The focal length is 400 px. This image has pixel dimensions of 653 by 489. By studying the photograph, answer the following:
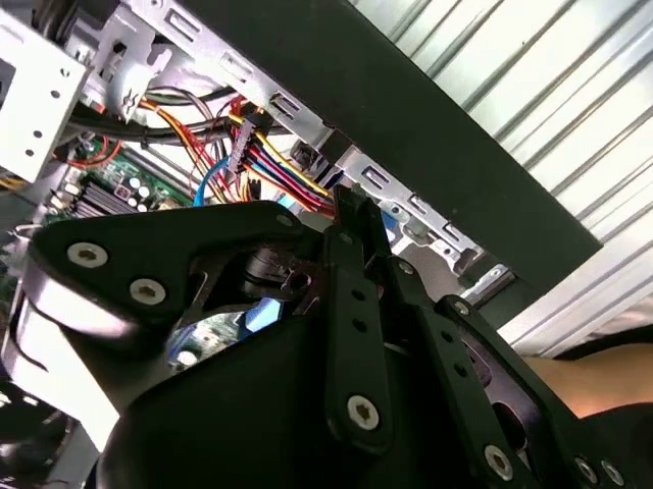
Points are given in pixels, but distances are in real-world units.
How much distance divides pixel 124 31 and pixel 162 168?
0.119 meters

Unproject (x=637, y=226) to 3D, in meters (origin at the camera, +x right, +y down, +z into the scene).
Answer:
(0.298, -0.015, 0.381)

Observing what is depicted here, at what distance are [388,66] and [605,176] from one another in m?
0.312

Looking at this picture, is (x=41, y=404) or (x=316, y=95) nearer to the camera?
(x=316, y=95)

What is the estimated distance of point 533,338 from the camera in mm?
452

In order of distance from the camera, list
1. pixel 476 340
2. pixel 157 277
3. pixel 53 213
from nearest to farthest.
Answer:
pixel 157 277, pixel 476 340, pixel 53 213

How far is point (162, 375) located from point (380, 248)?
0.081 m

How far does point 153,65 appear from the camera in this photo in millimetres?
249

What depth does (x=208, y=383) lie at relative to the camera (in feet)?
0.213

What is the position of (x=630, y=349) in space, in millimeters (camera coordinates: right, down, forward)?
(348, 123, 455)

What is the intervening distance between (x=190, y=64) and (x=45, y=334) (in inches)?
11.07

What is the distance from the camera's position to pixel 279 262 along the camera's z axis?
0.111 metres

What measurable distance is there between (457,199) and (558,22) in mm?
222

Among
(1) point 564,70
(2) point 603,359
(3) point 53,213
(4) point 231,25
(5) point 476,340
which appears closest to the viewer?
(5) point 476,340

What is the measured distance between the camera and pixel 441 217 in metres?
0.181

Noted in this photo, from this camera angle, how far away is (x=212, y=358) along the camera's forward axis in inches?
2.78

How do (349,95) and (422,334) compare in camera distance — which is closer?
(422,334)

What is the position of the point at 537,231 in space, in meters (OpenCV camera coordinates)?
(0.095, -0.005, 0.180)

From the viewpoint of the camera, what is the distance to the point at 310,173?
279 mm

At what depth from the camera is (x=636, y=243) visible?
390mm

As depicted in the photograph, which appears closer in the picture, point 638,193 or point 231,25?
point 231,25

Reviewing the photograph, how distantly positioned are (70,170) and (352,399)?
0.348 metres

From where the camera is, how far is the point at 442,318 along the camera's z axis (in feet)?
0.329
